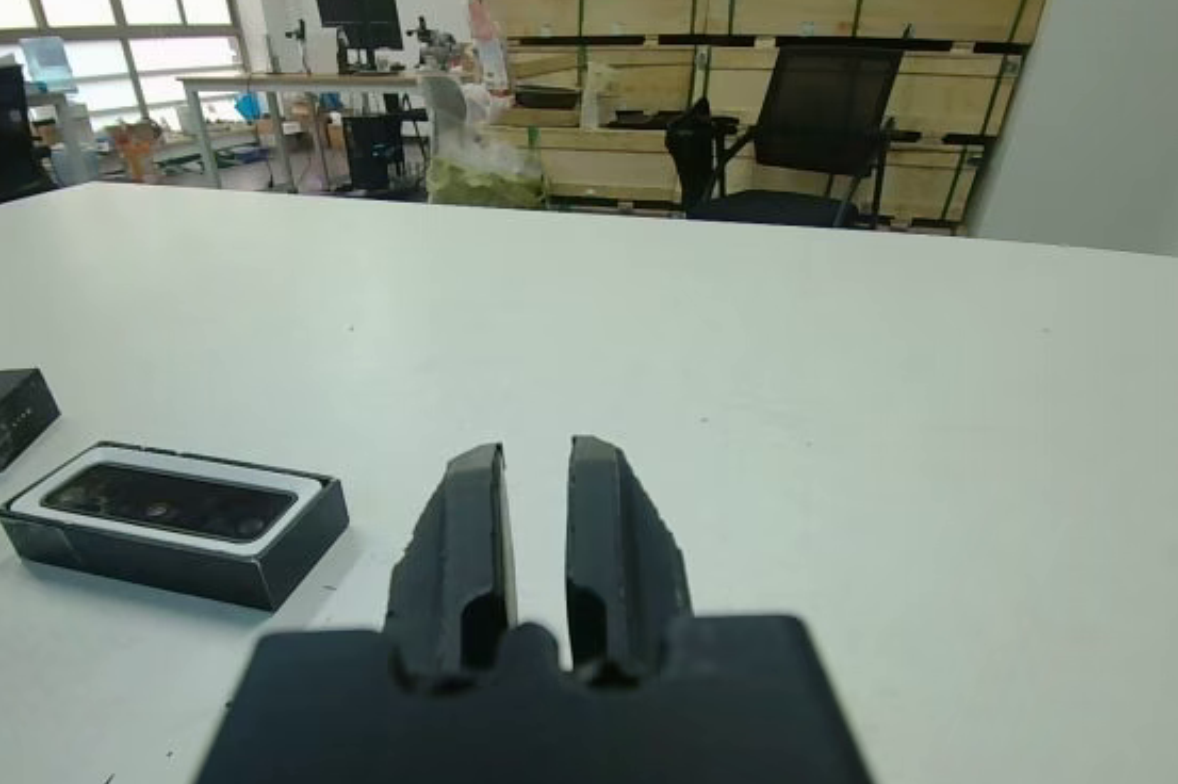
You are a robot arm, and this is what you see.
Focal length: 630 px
Query: How far off is the box from whoever took this picture? Roughly is fine. Don't use digits.
Result: Twenty centimetres
Query: Roughly how long would you say the box is? Roughly is fine. Don't use digits.
Result: Eleven centimetres
